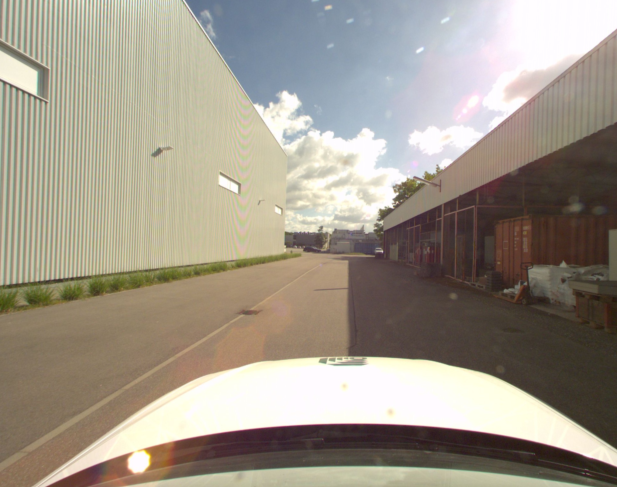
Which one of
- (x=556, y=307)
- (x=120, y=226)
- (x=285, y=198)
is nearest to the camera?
(x=556, y=307)

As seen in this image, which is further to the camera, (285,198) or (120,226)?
(285,198)

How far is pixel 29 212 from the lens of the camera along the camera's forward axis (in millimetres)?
9539

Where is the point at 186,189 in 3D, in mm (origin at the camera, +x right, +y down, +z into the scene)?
(-6824, -3018, 17682)

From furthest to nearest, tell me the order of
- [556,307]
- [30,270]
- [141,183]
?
[141,183] > [30,270] > [556,307]

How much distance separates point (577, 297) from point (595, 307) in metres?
0.49

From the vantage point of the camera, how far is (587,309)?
17.1 feet

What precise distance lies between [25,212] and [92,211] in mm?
2196

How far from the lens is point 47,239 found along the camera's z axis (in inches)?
397

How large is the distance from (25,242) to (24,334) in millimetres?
5594

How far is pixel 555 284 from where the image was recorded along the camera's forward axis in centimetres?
747

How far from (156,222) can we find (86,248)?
3.98 m

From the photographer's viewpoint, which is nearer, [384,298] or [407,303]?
[407,303]

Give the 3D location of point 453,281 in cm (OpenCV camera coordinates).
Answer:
(641, 167, 1229)

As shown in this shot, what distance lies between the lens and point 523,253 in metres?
9.11

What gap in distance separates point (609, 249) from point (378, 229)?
143 feet

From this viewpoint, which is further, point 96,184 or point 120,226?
point 120,226

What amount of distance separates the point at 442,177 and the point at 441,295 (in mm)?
8598

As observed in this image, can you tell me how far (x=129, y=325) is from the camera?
6.14 m

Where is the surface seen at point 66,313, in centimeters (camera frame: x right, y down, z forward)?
(-502, 146, 676)

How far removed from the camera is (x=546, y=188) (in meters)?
15.6

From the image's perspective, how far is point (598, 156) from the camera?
10450 millimetres

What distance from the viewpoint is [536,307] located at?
6967mm
